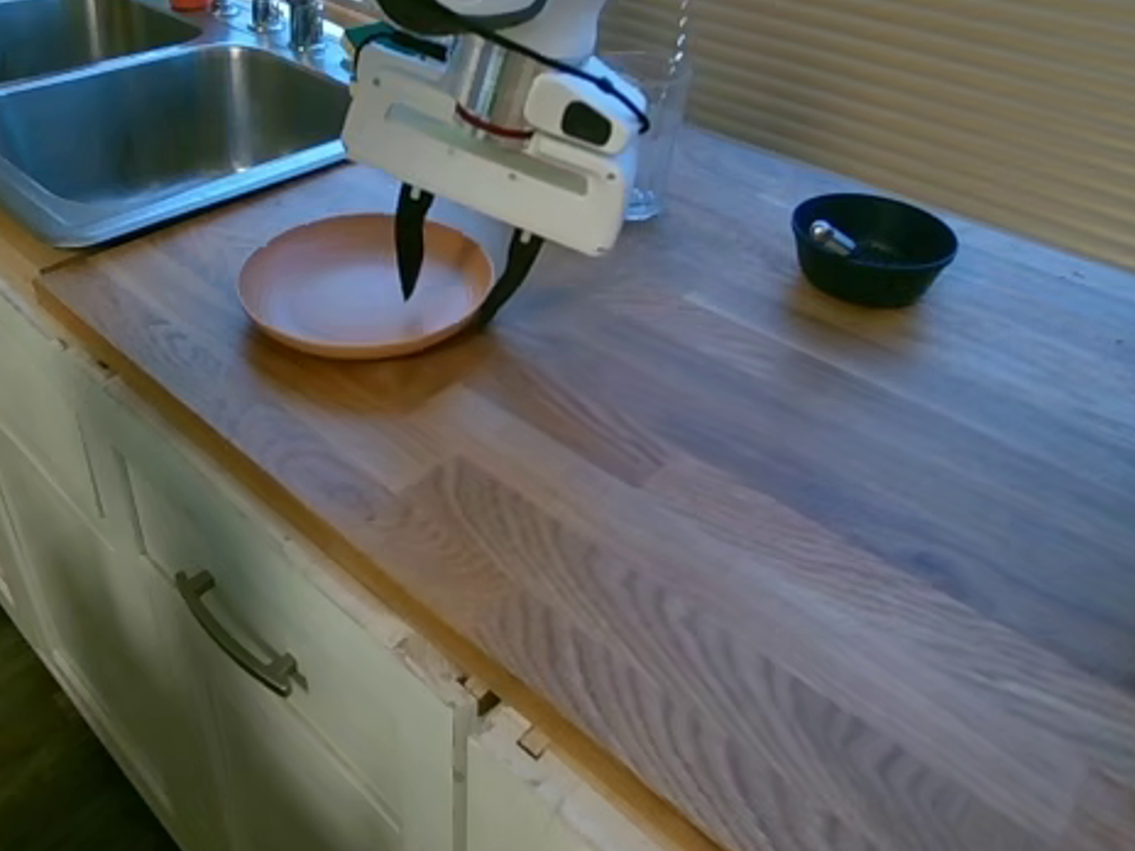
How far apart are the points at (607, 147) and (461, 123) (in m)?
0.099
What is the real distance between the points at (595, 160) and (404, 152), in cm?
13.1
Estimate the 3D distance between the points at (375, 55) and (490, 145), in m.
0.097
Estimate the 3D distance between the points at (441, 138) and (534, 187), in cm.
6.9
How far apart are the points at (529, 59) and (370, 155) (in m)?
0.144
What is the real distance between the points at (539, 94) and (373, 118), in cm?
12.6
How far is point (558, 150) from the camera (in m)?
0.589
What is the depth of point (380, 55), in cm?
62.9
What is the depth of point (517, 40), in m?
0.551
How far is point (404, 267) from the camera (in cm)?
69.0
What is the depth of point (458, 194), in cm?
63.9
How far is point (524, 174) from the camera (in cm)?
61.6
